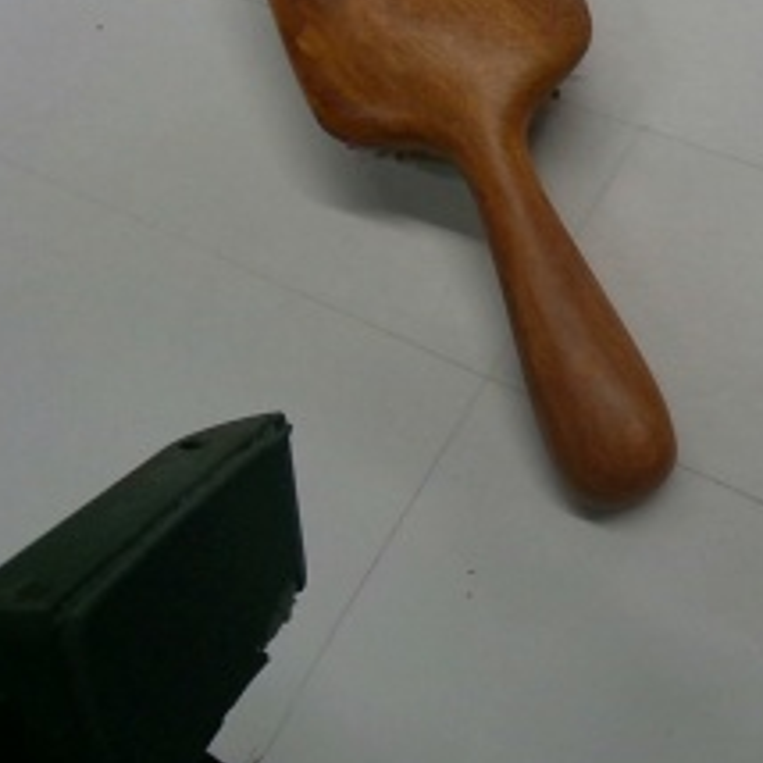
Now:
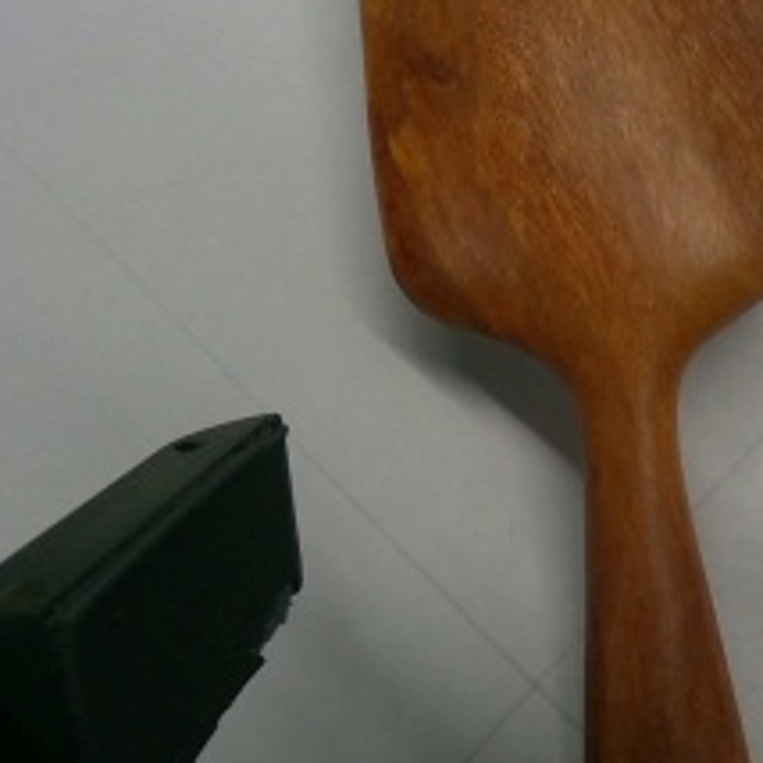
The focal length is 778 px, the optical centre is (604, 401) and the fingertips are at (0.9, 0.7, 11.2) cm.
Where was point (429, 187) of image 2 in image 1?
[329, 56]
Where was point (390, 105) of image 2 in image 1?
[292, 19]
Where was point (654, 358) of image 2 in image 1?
[499, 112]
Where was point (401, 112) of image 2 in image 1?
[300, 21]
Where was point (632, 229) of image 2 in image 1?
[464, 40]
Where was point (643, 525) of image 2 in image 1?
[520, 212]
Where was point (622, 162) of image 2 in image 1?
[447, 5]
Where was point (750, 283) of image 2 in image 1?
[553, 61]
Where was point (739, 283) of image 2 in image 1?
[545, 61]
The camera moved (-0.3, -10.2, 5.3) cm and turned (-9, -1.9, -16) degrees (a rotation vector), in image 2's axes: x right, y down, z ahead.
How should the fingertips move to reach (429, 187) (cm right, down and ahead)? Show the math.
In image 1: (329, 56)
Lens distortion: small
Without the rotation = (329, 56) rotated by (9, 1.9, 16) degrees = (465, -164)
Disparity in y = -164 - 187 = -351 px
Pixels from centre = -164 - 401 = -565 px
Depth = (focal length * move down - pixels from centre * move ahead) / disparity = (778 * (-10.2) - (-565) * 5.3) / (-351) = (-7935.6 - (-2994.5)) / (-351) = -4941.1 / (-351) = 14.1 cm
Right of the camera = (x - centre x) * depth / focal length = (429 - 604) * 14.1 / 778 = -3.2 cm
Down from the camera = (y - centre y) * depth / focal length = (187 - 401) * 14.1 / 778 = -3.9 cm
From the fingertips = (right, down, depth) - fingertips = (-3.2, -3.9, 14.1) - (0.9, 0.7, 11.2) = (-4.1, -4.6, 2.9) cm
Between the fingers? no
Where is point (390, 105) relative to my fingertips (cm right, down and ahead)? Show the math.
In image 1: (292, 19)
Lens distortion: small
Without the rotation = (292, 19) rotated by (9, 1.9, 16) degrees = (436, -218)
Disparity in y = -218 - 105 = -323 px
Pixels from centre = -218 - 401 = -619 px
Depth = (focal length * move down - pixels from centre * move ahead) / disparity = (778 * (-10.2) - (-619) * 5.3) / (-323) = (-7935.6 - (-3280.7)) / (-323) = -4654.9 / (-323) = 14.4 cm
Right of the camera = (x - centre x) * depth / focal length = (390 - 604) * 14.4 / 778 = -4.0 cm
Down from the camera = (y - centre y) * depth / focal length = (105 - 401) * 14.4 / 778 = -5.5 cm
From the fingertips = (right, down, depth) - fingertips = (-4.0, -5.5, 14.4) - (0.9, 0.7, 11.2) = (-4.9, -6.2, 3.2) cm
Between the fingers? no
